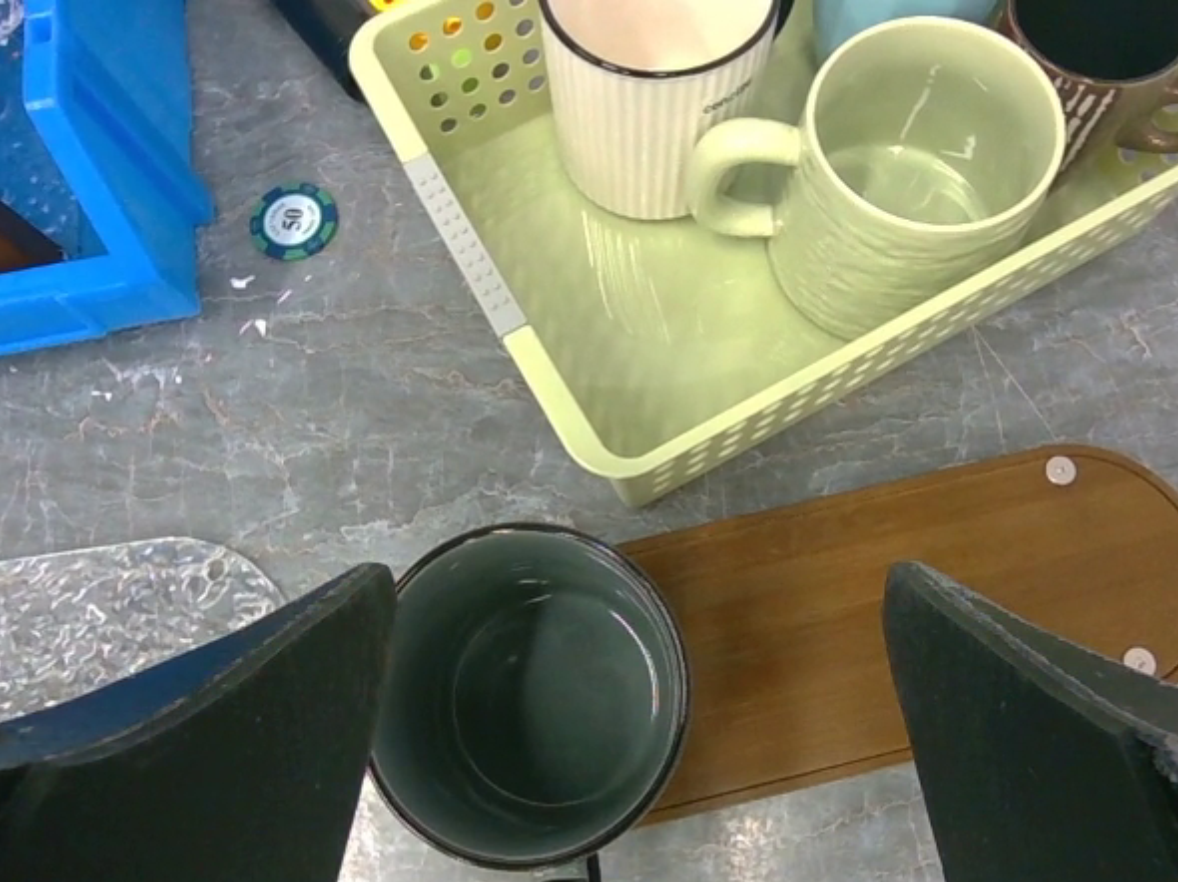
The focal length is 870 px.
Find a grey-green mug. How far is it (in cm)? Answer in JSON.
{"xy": [536, 699], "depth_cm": 30.9}
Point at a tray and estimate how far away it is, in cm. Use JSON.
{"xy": [1077, 547], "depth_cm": 32.4}
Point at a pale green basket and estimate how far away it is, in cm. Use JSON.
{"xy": [671, 358], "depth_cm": 37.2}
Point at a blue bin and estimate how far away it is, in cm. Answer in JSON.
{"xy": [106, 74], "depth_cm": 32.0}
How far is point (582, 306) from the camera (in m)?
0.380
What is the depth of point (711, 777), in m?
0.305
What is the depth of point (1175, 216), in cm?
39.1
